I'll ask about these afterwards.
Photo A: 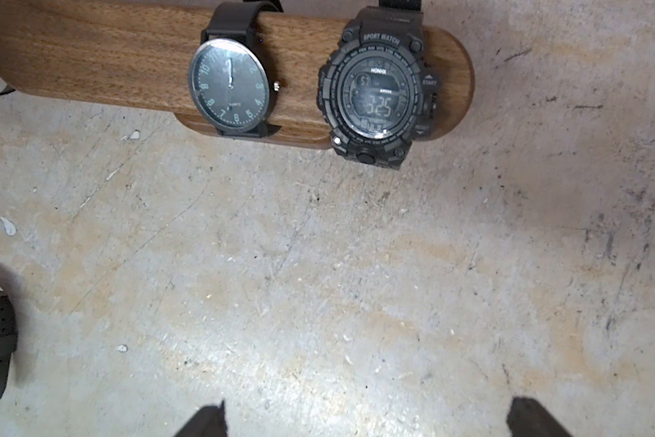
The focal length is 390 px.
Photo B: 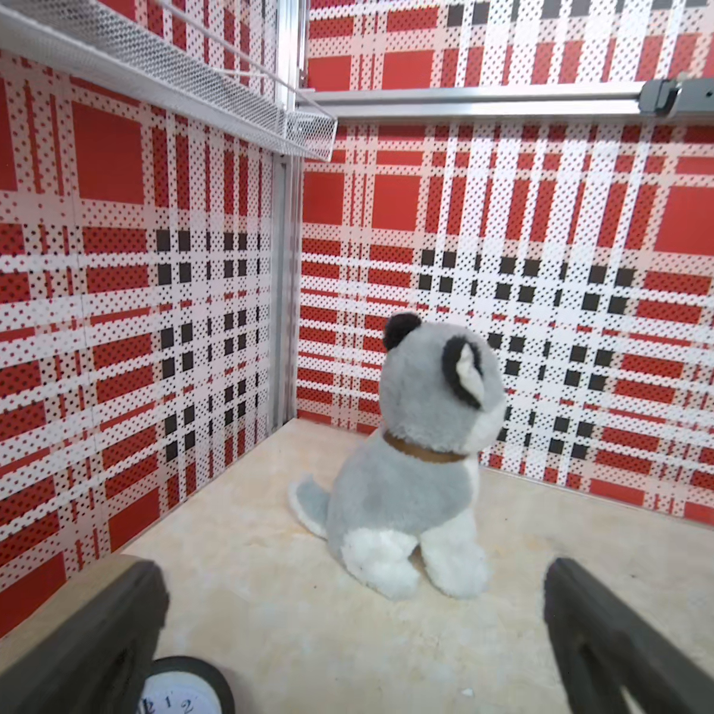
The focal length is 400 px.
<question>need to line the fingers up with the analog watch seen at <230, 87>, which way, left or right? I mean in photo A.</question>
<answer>left</answer>
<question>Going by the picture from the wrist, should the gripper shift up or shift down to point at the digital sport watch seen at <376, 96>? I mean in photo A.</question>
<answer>up</answer>
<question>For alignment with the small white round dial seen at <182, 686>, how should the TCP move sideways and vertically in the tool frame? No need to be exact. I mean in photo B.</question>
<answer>left by 10 centimetres, down by 19 centimetres</answer>
